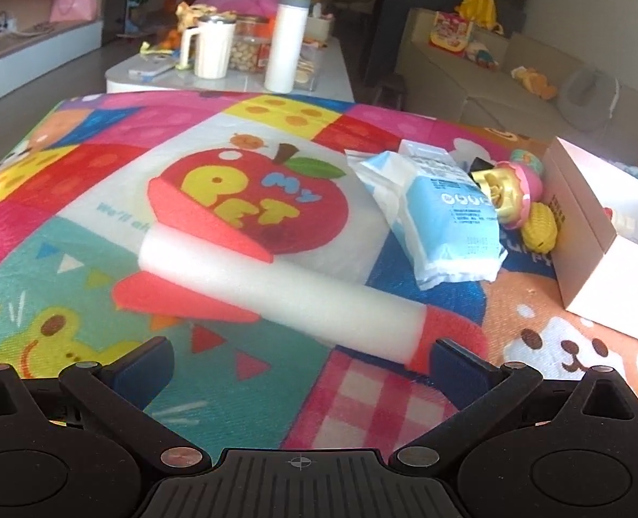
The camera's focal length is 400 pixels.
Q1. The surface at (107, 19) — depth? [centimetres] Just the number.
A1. 228.2

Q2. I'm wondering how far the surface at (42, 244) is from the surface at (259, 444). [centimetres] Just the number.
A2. 17.0

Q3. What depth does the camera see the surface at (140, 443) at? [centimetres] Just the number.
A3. 6.2

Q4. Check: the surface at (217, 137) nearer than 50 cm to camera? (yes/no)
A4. yes

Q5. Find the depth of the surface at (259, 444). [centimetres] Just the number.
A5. 14.0

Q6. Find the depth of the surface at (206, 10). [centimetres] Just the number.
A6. 89.4

